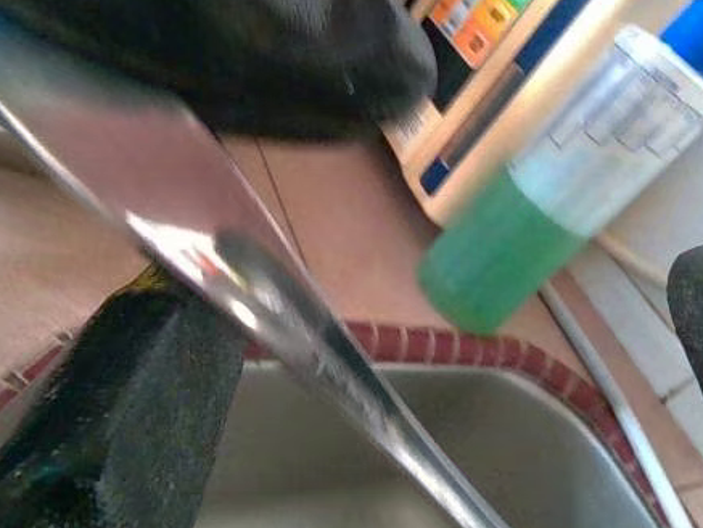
<question>Need the closer of the spot at pixel (x=658, y=102) and the spot at pixel (x=351, y=293) to the camera.
[a] the spot at pixel (x=351, y=293)
[b] the spot at pixel (x=658, y=102)</question>
<answer>[b]</answer>
<question>From the camera's point of view, is the spot at pixel (x=420, y=52) or the spot at pixel (x=690, y=495) farther away?
[a] the spot at pixel (x=420, y=52)
[b] the spot at pixel (x=690, y=495)</question>
<answer>[b]</answer>
<question>The spot at pixel (x=462, y=174) is how far from the spot at pixel (x=615, y=358)?
[a] 331 mm
[b] 58 mm
[c] 185 mm
[d] 104 mm</question>
<answer>[c]</answer>
